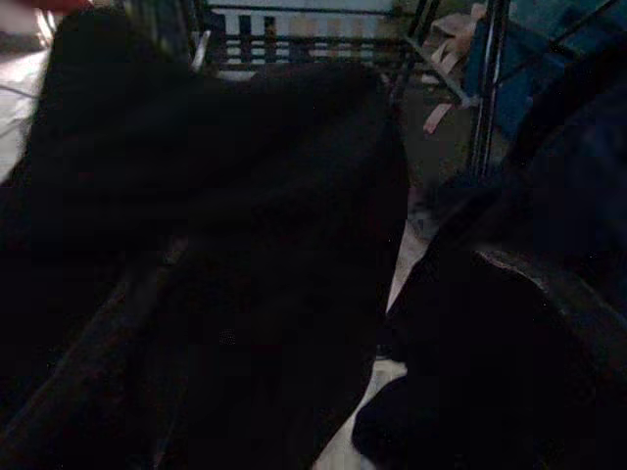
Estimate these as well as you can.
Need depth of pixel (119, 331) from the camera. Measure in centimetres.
6.1 centimetres
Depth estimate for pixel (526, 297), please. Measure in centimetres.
7.5 centimetres
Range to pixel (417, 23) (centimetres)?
98.0 centimetres
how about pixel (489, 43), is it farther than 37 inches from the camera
no
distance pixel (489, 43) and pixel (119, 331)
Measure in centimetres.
80.7 centimetres
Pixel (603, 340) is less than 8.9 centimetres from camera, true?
yes
